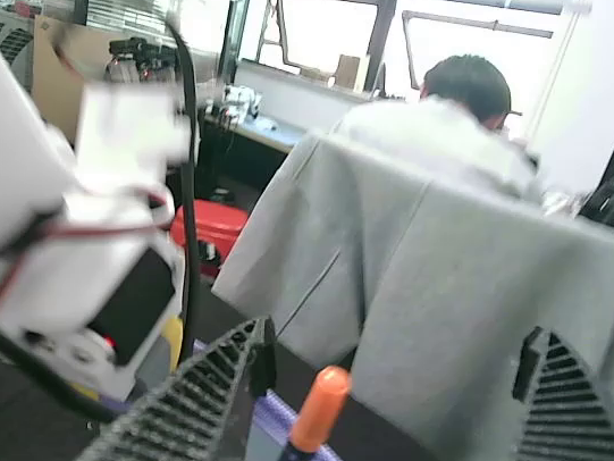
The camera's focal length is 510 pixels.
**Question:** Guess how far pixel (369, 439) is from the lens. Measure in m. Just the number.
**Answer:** 0.464

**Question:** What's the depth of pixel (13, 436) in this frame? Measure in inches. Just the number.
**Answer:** 15.3

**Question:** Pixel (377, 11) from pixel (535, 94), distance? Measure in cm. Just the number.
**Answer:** 85.5

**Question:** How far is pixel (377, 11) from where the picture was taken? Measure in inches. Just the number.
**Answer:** 100.1

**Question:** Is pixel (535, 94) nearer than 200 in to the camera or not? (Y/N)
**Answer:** Y

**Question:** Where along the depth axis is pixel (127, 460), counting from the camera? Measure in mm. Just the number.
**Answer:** 83

